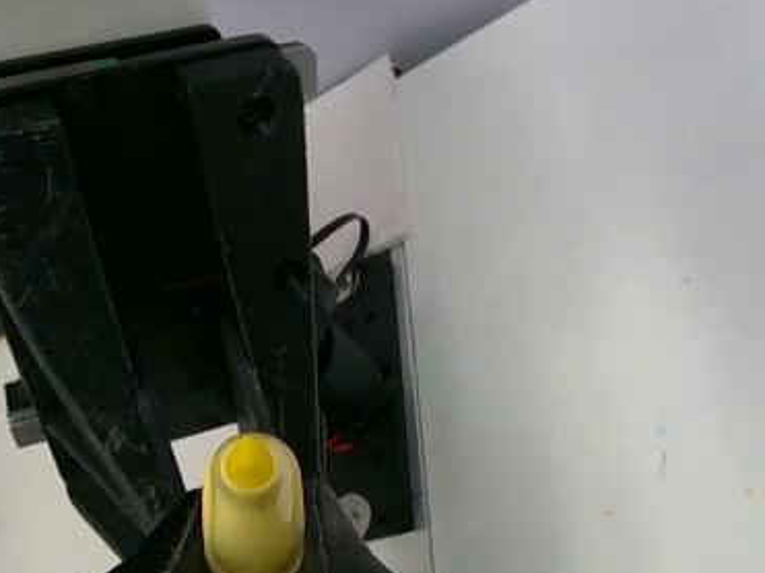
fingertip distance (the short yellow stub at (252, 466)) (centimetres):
3.2
